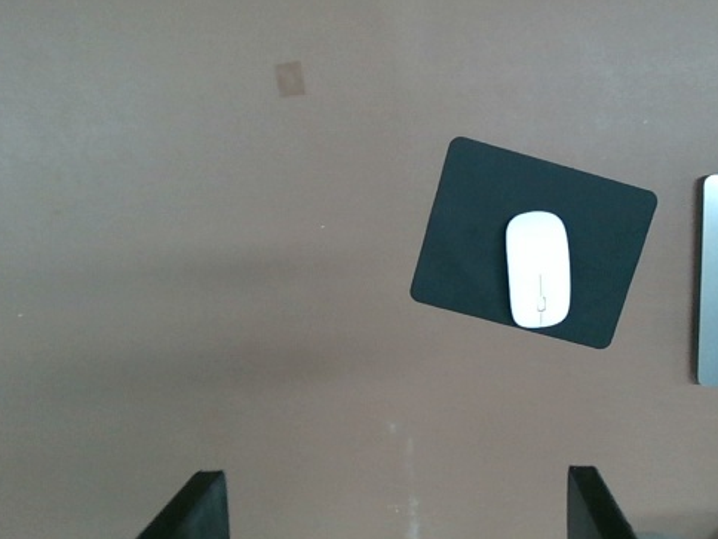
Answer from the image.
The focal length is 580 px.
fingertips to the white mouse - Right 0.11 meters / up 0.04 meters / forward 0.38 meters
